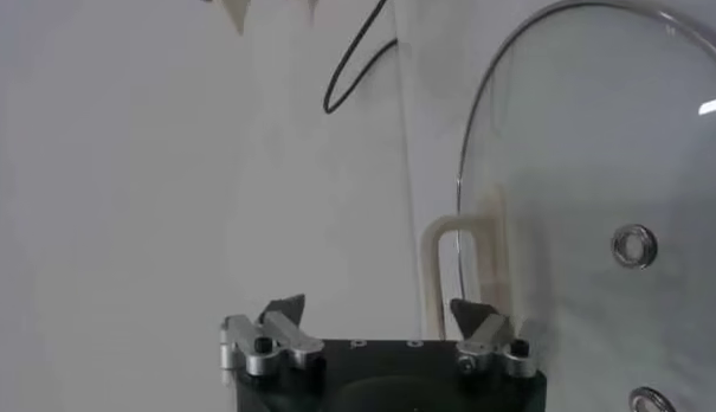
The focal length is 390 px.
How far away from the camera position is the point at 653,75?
5.66 inches

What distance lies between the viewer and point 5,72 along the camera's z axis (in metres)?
0.570

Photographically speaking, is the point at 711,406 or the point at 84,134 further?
the point at 84,134

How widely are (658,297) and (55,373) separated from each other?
0.702 m

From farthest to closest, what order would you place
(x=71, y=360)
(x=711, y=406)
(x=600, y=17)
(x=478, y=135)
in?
(x=71, y=360) > (x=478, y=135) > (x=600, y=17) > (x=711, y=406)

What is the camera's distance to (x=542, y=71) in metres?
0.215

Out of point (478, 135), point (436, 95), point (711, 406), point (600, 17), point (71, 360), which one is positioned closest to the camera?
point (711, 406)

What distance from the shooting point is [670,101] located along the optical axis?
0.137 meters

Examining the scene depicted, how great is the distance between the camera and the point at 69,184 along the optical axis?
1.843ft

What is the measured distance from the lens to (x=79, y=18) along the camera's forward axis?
0.577 meters

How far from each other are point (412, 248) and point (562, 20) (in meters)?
0.423

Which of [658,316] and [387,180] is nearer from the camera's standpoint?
[658,316]

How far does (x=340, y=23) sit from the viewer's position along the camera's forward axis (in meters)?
0.606

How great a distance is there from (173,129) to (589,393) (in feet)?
1.919

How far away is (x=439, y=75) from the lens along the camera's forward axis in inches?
16.14

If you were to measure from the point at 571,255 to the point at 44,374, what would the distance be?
68.4 cm

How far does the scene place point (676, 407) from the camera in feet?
0.451

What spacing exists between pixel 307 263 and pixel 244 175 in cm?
15.9

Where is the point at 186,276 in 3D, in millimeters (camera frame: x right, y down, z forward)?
(-250, 102, 564)

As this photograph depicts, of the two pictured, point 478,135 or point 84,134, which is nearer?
point 478,135

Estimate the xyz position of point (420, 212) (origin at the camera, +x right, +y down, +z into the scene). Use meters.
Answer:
(0.085, 0.009, 0.528)

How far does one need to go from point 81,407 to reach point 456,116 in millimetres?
634

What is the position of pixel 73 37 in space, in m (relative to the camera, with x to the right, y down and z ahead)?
(-0.418, -0.248, 0.575)
